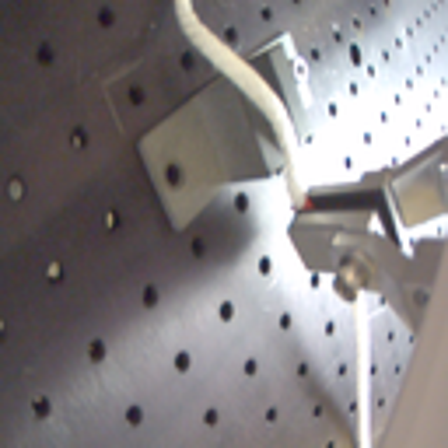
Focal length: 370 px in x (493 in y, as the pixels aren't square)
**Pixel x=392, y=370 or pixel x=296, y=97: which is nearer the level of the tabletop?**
Pixel x=392, y=370 is lower.

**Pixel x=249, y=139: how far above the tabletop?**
Its height is 24 mm.

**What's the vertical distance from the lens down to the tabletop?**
The camera is at 122 mm.

